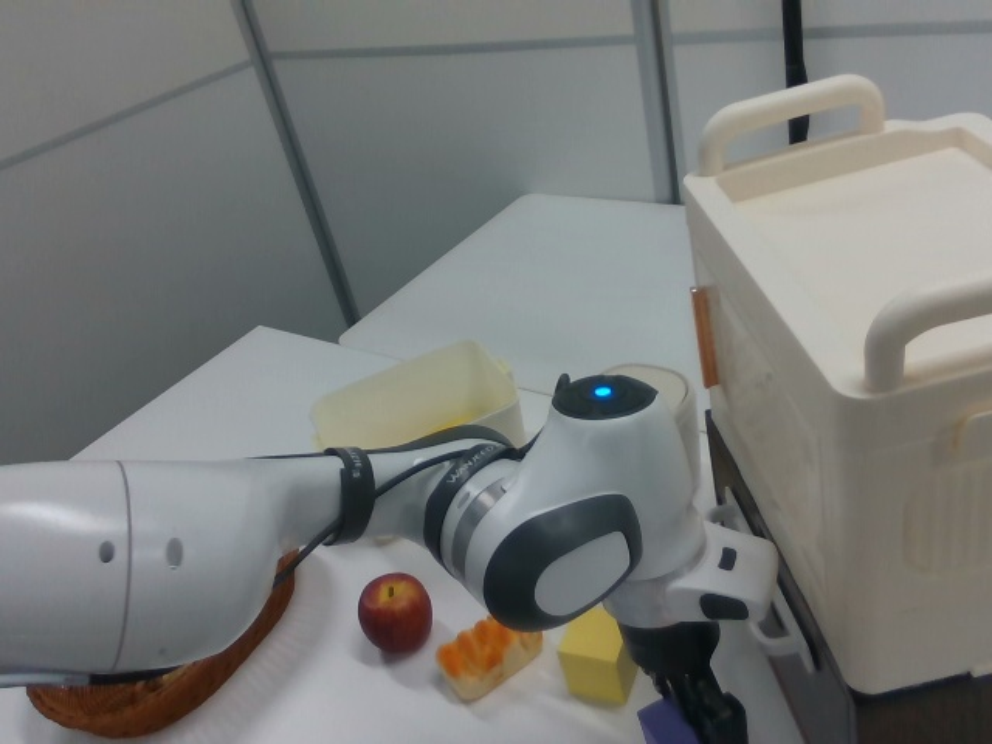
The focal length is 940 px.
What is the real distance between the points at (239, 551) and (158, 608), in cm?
4.7
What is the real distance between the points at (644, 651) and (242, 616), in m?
0.325
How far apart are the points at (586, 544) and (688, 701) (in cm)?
22.6
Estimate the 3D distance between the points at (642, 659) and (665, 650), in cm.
2.6
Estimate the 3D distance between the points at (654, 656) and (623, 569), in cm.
12.6
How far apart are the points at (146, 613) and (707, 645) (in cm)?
41.3
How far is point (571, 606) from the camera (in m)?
0.593
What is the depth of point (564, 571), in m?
0.582
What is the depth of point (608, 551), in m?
0.592
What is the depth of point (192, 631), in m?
0.473
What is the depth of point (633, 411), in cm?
59.7
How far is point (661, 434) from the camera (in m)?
0.608
